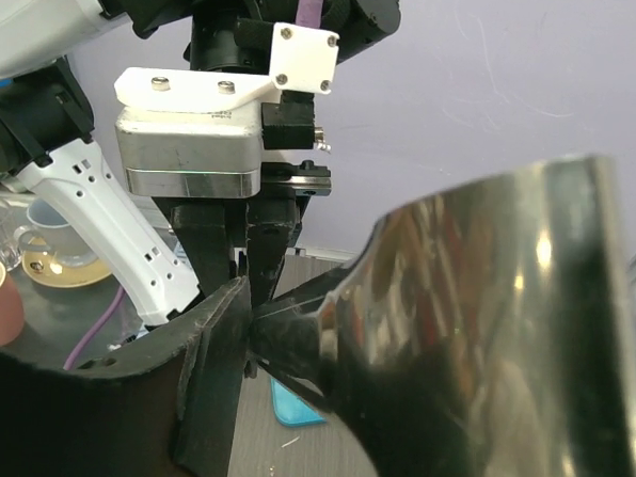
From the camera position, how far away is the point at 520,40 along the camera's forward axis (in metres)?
0.535

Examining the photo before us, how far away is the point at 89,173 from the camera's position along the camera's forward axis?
1.290 ft

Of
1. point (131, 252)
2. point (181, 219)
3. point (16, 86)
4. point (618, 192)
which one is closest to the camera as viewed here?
point (181, 219)

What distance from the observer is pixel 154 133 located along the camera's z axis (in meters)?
0.118

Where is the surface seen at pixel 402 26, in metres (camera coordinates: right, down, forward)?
(0.110, -0.274, 0.536)

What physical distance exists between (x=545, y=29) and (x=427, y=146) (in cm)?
21.3

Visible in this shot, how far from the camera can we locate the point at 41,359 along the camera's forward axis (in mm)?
537

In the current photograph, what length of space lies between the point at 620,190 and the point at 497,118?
261 mm

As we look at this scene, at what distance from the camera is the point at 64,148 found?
380mm

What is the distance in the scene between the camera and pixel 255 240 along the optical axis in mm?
190

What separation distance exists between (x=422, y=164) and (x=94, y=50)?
526 mm

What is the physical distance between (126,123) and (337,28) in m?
0.110

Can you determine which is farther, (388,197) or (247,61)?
(388,197)

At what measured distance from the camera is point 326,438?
515mm

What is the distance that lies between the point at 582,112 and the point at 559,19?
0.472 feet

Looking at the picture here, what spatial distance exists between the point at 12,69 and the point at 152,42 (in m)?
0.338

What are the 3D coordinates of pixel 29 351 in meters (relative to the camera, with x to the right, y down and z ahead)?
(-0.375, 0.147, 0.542)

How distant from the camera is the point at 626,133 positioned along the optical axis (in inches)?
23.94

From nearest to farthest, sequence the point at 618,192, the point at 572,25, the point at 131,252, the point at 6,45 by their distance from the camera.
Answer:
the point at 6,45, the point at 131,252, the point at 572,25, the point at 618,192

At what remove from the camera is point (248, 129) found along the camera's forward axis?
0.399ft

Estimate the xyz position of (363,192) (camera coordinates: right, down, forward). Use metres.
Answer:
(0.078, -0.079, 0.721)

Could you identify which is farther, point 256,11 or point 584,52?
point 584,52

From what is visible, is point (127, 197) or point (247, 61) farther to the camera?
point (127, 197)
